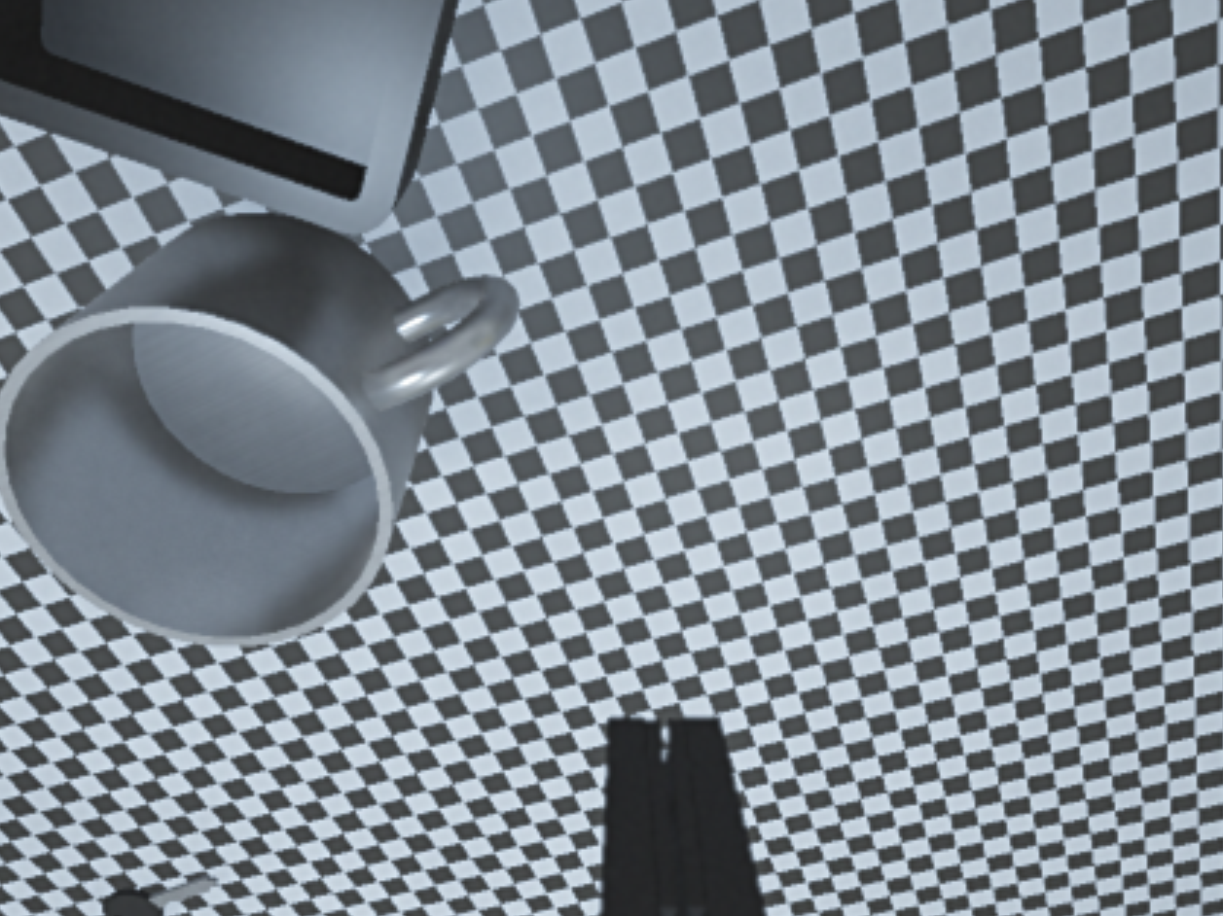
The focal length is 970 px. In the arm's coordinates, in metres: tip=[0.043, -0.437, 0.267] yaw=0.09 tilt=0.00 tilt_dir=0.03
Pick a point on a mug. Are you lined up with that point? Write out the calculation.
Mug: pixel (226, 436)
Going straight down, the gripper lands at: (621, 326)
Offset right in the image: about -0.121 m
Offset up in the image: about -0.032 m
Image right, in the arm's axes = (cos(yaw), sin(yaw)) = (cos(0.09), sin(0.09)) = (0.996, 0.090)
Image up, in the arm's axes = (-sin(yaw), cos(yaw)) = (-0.090, 0.996)
Move = offset right * image right + offset up * image up = -0.121 * (0.996, 0.090) + (-0.032) * (-0.090, 0.996) = (-0.118, -0.043) m
Goal = tip + move = (0.043, -0.437) + (-0.118, -0.043) = (-0.075, -0.480) m
Distance to move = sqrt((-0.118)^2 + (-0.043)^2) = 0.126 m
Lined up (within 0.02 m)? 0.126 >= 0.02, so no
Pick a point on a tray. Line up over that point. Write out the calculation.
Tray: pixel (199, 1)
Going straight down, the gripper lands at: (621, 326)
Offset right in the image: about -0.104 m
Offset up in the image: about 0.085 m
Image right, in the arm's axes = (cos(yaw), sin(yaw)) = (cos(0.09), sin(0.09)) = (0.996, 0.090)
Image up, in the arm's axes = (-sin(yaw), cos(yaw)) = (-0.090, 0.996)
Move = offset right * image right + offset up * image up = -0.104 * (0.996, 0.090) + 0.085 * (-0.090, 0.996) = (-0.111, 0.075) m
Goal = tip + move = (0.043, -0.437) + (-0.111, 0.075) = (-0.068, -0.362) m
Distance to move = sqrt((-0.111)^2 + 0.075^2) = 0.134 m
Lined up already (within 0.02 m)? 0.134 >= 0.02, so no
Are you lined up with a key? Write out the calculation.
Key: pixel (150, 905)
Going straight down, the gripper lands at: (621, 326)
Offset right in the image: about -0.199 m
Offset up in the image: about -0.257 m
Image right, in the arm's axes = (cos(yaw), sin(yaw)) = (cos(0.09), sin(0.09)) = (0.996, 0.090)
Image up, in the arm's axes = (-sin(yaw), cos(yaw)) = (-0.090, 0.996)
Move = offset right * image right + offset up * image up = -0.199 * (0.996, 0.090) + (-0.257) * (-0.090, 0.996) = (-0.175, -0.274) m
Goal = tip + move = (0.043, -0.437) + (-0.175, -0.274) = (-0.132, -0.711) m
Distance to move = sqrt((-0.175)^2 + (-0.274)^2) = 0.325 m
Lined up (within 0.02 m)? 0.325 >= 0.02, so no
